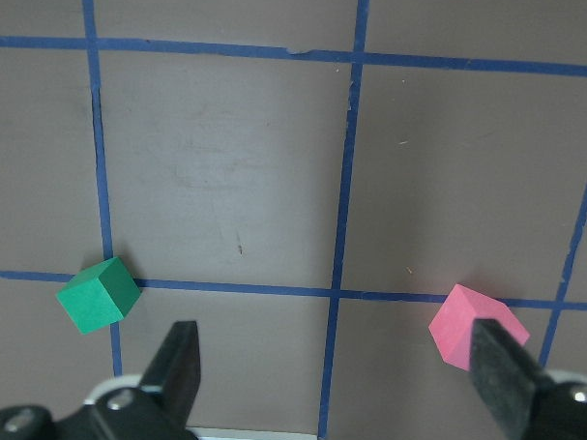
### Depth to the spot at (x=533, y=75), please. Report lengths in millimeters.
around 403 millimeters

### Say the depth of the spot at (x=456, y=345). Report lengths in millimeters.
around 425 millimeters

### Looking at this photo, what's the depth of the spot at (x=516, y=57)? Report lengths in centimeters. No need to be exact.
around 40 centimeters

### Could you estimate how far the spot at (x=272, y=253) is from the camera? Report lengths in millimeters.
around 468 millimeters

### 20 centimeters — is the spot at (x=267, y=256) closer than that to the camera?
no

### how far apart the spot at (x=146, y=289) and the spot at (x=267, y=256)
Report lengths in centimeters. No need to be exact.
around 14 centimeters

